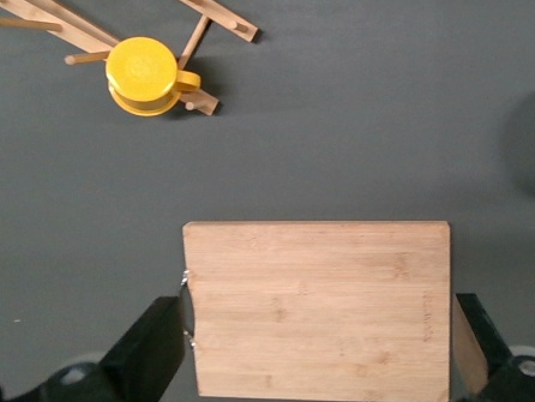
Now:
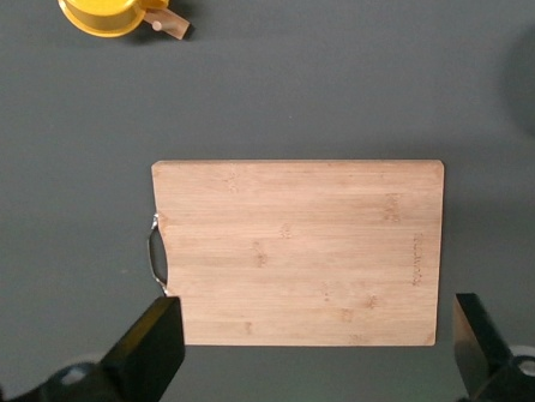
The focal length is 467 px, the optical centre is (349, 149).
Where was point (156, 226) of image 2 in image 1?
[185, 282]
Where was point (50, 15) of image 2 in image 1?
[102, 96]
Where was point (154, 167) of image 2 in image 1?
[185, 228]
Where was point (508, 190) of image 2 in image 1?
[513, 249]
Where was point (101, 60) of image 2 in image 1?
[142, 133]
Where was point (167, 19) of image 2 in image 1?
[199, 99]
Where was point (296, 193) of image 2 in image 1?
[312, 252]
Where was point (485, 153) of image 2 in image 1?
[488, 214]
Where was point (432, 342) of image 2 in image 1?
[445, 399]
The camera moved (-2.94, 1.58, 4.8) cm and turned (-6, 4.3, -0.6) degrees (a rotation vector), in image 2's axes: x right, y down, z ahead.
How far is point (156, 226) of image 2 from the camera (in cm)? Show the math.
Match in image 1: (185, 282)
Lens distortion: small
With the camera's turn undone = (185, 282) rotated by (6, -4.3, 0.6) degrees = (148, 232)
Disparity in x = 148 − 156 = -8 px, too small to triangulate
Estimated depth ≈ 55.1 cm
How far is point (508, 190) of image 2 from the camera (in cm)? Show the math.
Match in image 1: (513, 249)
Lens distortion: small
With the camera's turn undone = (513, 249) rotated by (6, -4.3, 0.6) degrees = (471, 199)
Disparity in x = 471 − 508 = -37 px
Pixels from centre = 471 − 349 = 122 px
Depth = (focal length × move right − pixels from centre × move ahead) ÷ disparity = (467 × (-2.94) − 122 × 4.8) ÷ (-37) = (-1372.98 − 585.6) ÷ (-37) = -1958.58 ÷ (-37) = 52.9 cm
